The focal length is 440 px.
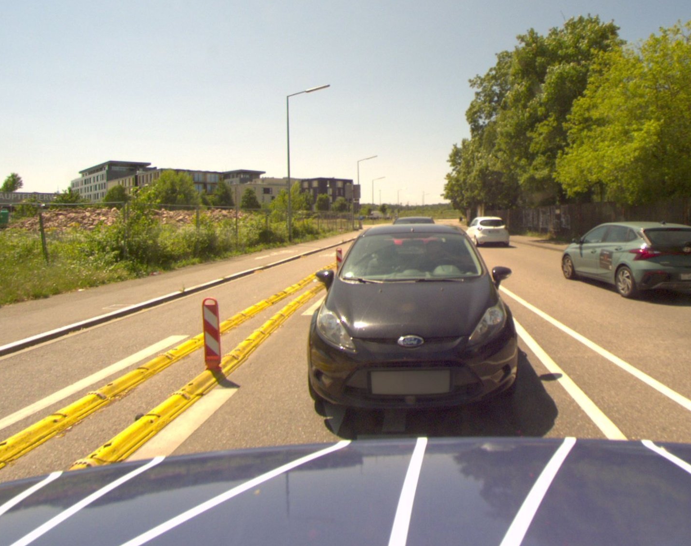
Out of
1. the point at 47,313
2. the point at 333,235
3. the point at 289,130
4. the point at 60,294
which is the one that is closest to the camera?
the point at 47,313

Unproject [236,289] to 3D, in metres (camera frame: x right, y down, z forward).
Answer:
(-2.48, 0.34, 11.40)

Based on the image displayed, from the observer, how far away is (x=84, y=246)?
1539cm

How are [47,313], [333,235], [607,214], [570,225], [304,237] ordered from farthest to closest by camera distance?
[333,235], [304,237], [570,225], [607,214], [47,313]

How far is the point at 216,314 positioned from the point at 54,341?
2.23 m

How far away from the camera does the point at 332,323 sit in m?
3.50

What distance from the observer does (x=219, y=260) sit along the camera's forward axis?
17.2 meters

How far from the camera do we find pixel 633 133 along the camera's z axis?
13.1 m

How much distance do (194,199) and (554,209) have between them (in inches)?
2204

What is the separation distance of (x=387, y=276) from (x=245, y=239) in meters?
16.4

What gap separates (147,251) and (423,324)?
12684 millimetres

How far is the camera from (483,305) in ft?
11.7

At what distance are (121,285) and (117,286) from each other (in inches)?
6.6

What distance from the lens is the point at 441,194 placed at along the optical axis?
63.9 m

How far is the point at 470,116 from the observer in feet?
110

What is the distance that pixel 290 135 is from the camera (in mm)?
24746

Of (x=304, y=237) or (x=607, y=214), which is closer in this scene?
(x=607, y=214)

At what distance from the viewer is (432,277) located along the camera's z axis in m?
4.90

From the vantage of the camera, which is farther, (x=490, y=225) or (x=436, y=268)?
(x=490, y=225)

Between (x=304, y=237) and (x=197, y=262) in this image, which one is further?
(x=304, y=237)

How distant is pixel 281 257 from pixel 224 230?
2958 mm

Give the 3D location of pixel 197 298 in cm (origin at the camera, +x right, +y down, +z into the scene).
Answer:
(-307, 50, 1044)

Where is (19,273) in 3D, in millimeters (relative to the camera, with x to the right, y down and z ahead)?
(-8268, -132, 13290)
